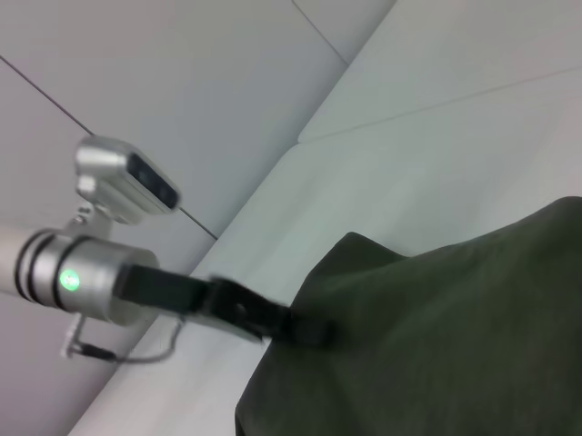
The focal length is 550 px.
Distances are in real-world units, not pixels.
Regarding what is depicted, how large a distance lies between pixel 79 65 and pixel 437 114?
1.665 feet

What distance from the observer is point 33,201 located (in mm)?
762

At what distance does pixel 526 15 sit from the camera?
1.976 feet

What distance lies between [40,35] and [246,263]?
1.392ft

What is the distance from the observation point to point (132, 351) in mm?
810

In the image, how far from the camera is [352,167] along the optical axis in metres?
0.67

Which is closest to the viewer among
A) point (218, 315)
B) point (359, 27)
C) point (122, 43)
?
point (218, 315)

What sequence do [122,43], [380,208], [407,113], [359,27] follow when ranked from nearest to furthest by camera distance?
1. [380,208]
2. [407,113]
3. [122,43]
4. [359,27]

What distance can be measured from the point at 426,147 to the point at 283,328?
0.899ft

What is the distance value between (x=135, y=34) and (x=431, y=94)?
1.483 feet

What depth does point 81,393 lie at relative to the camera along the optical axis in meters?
0.79

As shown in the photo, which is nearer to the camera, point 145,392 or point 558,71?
point 558,71

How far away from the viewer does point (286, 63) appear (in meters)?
0.94

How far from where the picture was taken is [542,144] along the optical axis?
43.0 centimetres

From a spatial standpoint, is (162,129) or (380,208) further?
(162,129)

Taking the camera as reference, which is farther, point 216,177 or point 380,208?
point 216,177

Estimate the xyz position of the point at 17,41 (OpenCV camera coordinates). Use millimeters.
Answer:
(-375, -240, 748)

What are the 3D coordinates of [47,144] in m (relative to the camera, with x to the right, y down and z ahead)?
(-0.344, -0.104, 0.770)

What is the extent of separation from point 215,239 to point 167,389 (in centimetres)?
31.4

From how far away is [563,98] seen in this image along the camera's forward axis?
1.483 feet

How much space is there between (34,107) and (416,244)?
57.5 centimetres

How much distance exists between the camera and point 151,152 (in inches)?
33.00

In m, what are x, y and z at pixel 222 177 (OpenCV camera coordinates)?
(-0.120, -0.069, 0.893)
